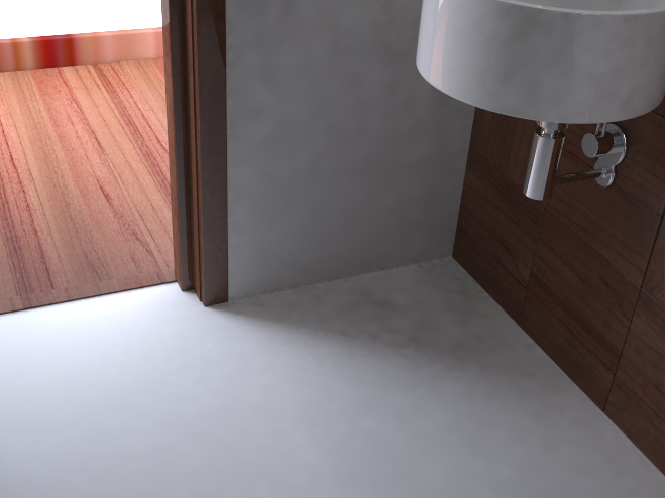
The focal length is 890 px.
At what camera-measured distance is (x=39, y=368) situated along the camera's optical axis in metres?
1.86

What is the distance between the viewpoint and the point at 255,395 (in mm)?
1827

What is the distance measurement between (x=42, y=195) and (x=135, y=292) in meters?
0.54

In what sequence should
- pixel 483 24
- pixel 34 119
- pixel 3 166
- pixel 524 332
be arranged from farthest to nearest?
pixel 34 119
pixel 3 166
pixel 524 332
pixel 483 24

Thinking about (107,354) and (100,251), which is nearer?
(107,354)

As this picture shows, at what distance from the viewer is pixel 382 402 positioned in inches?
72.0

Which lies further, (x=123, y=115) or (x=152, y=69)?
(x=152, y=69)

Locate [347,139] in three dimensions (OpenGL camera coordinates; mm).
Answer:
(34, 243, -1999)

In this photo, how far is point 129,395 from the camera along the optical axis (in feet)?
5.93

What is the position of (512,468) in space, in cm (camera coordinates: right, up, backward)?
(34, -42, -169)

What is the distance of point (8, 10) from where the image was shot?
3098mm

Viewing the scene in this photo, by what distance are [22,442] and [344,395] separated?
0.63 m

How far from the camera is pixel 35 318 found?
2.00m

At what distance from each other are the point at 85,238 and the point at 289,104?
0.72m

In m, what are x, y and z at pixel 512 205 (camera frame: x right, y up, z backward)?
(0.41, 0.10, -2.02)

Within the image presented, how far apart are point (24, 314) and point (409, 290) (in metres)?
0.89

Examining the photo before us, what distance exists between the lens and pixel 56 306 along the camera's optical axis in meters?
2.04

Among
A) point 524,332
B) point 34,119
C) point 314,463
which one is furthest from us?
point 34,119

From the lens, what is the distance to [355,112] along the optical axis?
197cm

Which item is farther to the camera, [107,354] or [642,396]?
[107,354]

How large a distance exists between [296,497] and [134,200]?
3.76ft

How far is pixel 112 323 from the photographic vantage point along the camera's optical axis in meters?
2.01

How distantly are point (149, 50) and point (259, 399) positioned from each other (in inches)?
75.6
